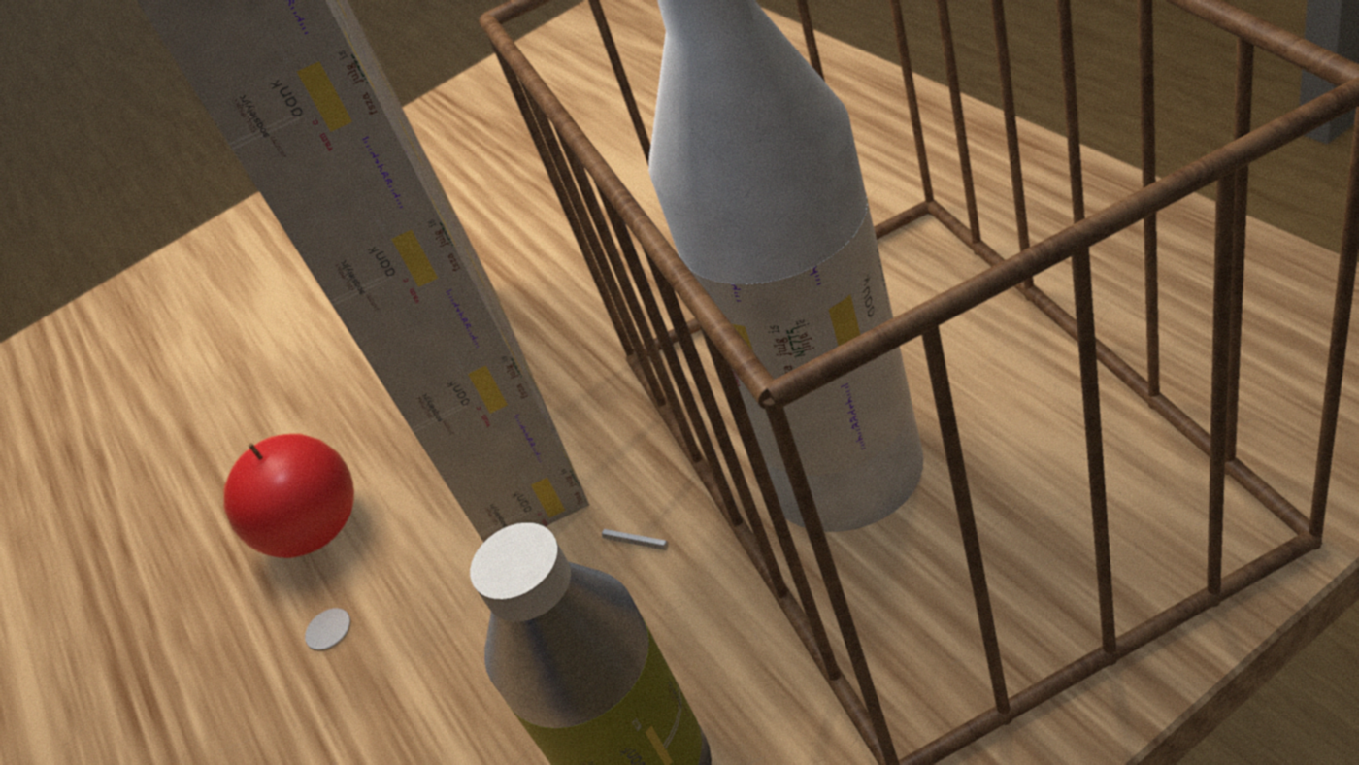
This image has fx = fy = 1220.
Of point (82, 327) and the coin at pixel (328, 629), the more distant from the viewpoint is point (82, 327).
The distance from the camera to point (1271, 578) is forty-seven centimetres.
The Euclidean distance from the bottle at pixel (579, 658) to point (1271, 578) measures twenty-seven centimetres.
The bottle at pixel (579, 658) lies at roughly forty centimetres from the camera.
